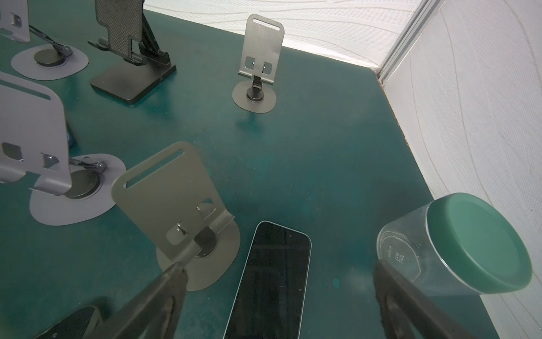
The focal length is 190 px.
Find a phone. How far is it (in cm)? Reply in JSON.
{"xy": [266, 313], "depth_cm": 19.4}
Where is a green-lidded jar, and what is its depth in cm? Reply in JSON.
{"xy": [454, 246], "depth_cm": 16.6}
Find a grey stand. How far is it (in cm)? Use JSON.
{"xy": [172, 204], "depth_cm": 14.4}
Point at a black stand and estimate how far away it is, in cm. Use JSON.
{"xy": [128, 79], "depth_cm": 30.8}
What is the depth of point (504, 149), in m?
0.303
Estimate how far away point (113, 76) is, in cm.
30.5
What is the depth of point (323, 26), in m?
0.492
